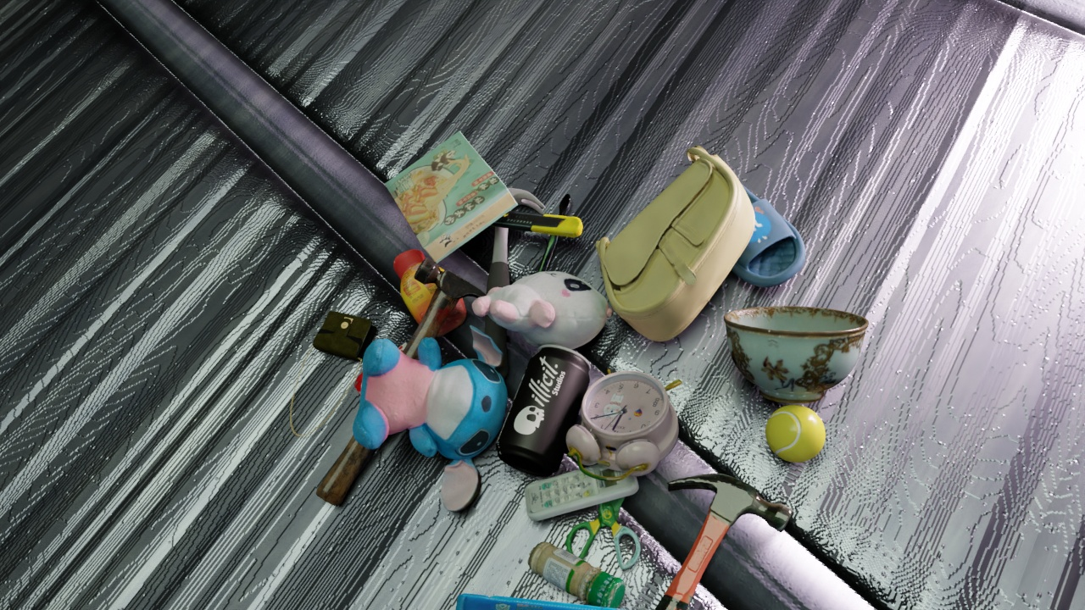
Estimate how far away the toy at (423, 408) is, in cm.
94.3
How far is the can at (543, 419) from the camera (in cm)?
94.7
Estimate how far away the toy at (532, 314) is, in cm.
98.1
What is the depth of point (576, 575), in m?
0.83
